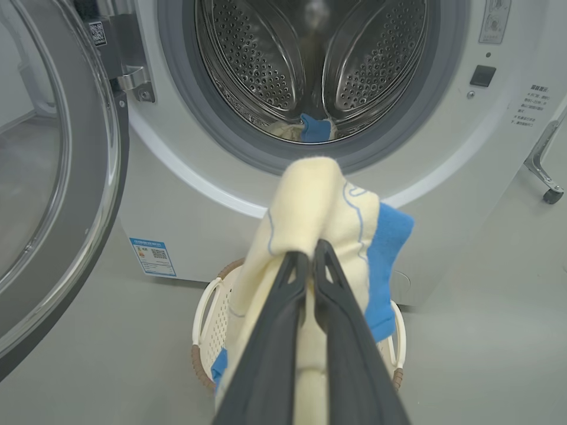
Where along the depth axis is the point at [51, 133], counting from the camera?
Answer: 10.1 in
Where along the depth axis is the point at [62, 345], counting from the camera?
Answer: 21.3 in
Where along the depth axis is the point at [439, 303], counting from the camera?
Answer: 24.1 in
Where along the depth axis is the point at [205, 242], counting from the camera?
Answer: 20.9 in
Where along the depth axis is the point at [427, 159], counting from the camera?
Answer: 14.6 in
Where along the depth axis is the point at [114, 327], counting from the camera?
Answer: 22.4 in
